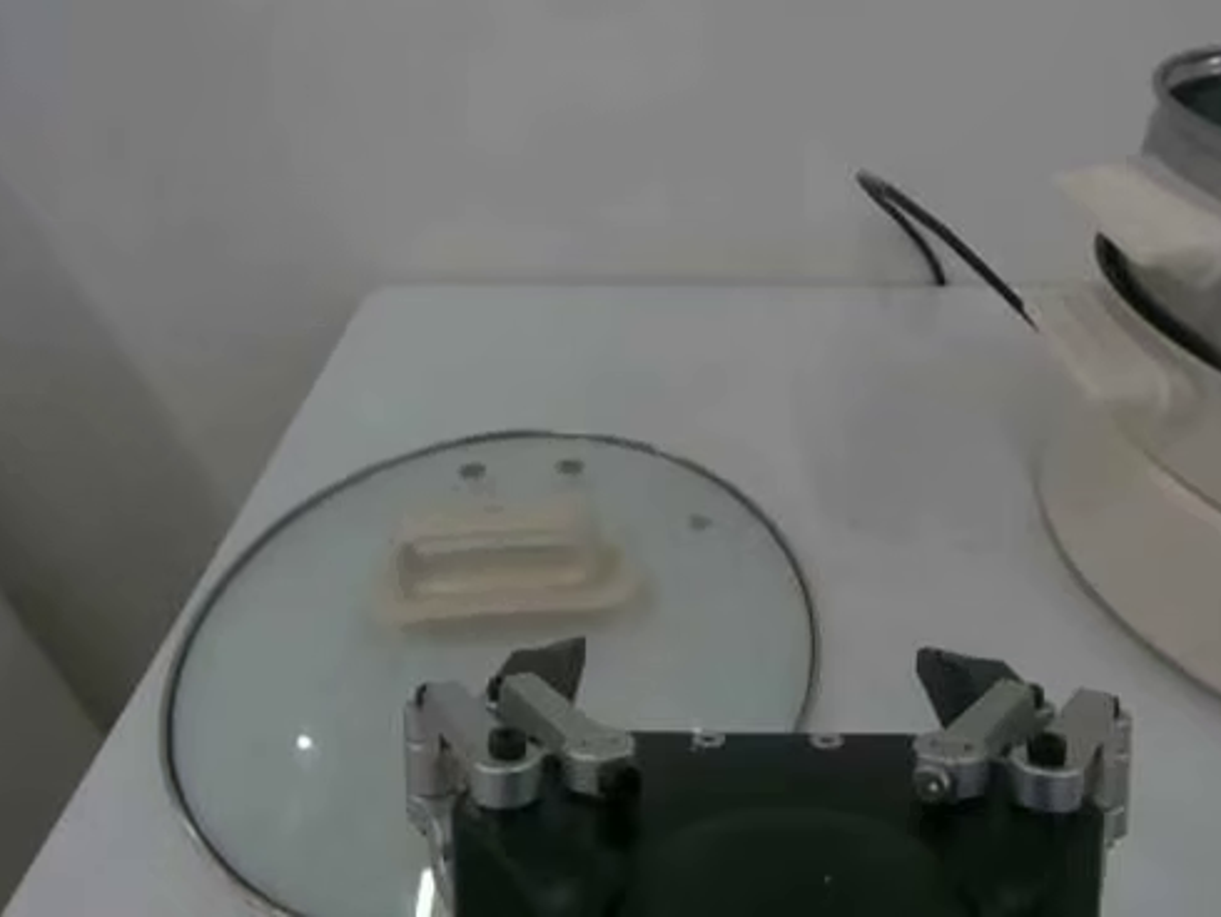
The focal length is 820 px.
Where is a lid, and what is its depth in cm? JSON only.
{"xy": [297, 666], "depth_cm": 35.2}
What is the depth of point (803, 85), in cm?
56.7
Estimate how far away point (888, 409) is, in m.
0.533
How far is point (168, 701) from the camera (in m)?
0.337
